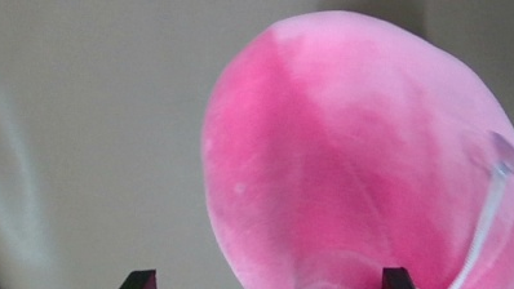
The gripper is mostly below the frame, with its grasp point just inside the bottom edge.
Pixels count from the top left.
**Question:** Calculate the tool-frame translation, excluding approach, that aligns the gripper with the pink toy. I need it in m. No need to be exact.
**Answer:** right: 0.03 / up: 0.04

